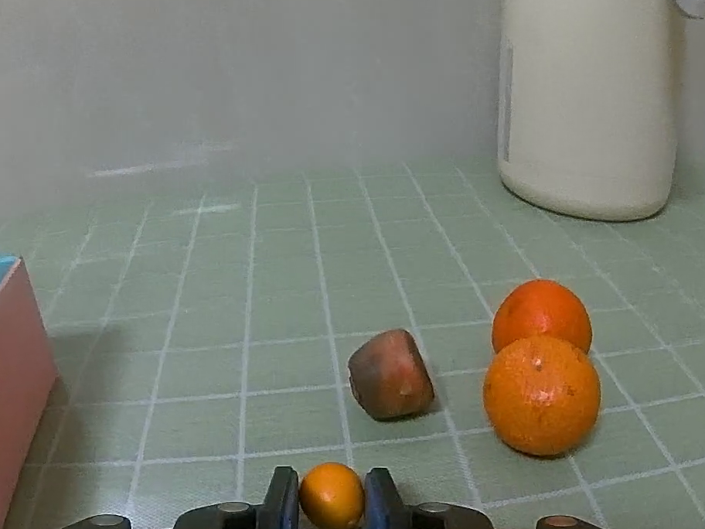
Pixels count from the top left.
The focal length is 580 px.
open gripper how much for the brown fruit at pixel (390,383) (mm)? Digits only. 26
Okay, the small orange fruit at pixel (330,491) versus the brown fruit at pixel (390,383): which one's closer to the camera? small orange fruit
